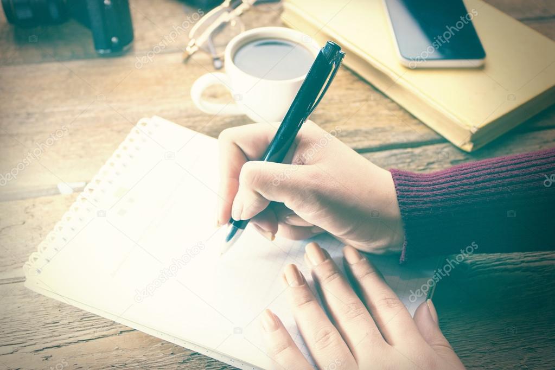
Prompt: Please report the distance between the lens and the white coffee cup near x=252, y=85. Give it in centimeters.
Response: ~43.1 cm.

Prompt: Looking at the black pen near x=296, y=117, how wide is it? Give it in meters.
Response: ~0.010 m.

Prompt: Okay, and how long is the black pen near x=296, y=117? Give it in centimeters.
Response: ~13.6 cm.

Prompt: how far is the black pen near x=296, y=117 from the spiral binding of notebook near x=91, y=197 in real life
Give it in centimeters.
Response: ~14.1 cm.

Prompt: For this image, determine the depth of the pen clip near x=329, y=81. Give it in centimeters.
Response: ~38.6 cm.

